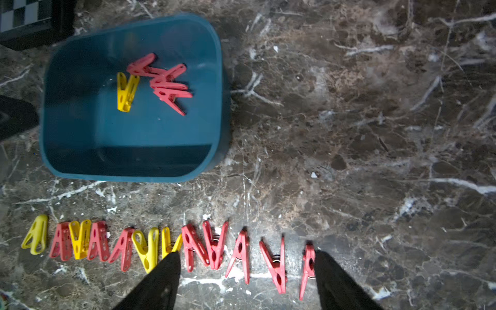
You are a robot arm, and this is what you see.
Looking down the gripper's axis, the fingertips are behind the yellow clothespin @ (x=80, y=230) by 5.1 inches.
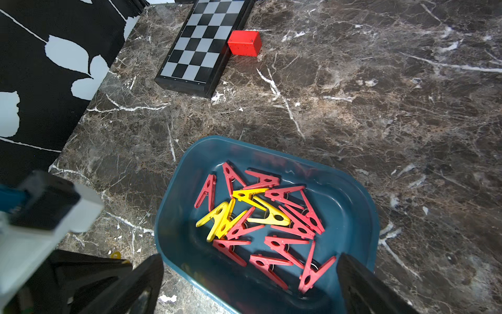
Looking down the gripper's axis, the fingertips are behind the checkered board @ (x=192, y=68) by 13.2 inches.
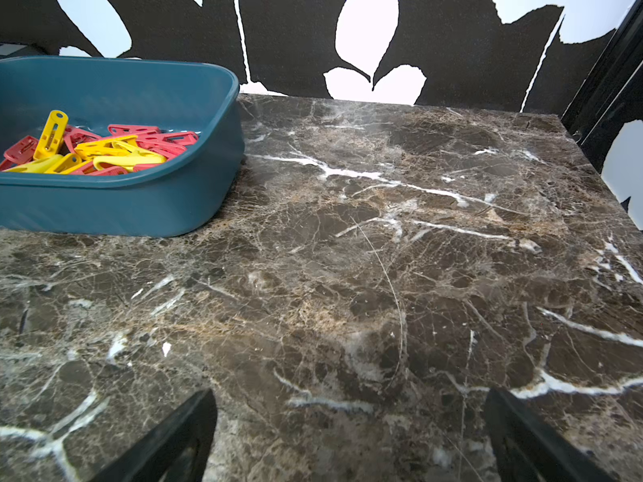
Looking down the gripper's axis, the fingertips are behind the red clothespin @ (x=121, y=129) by 10.0 inches.
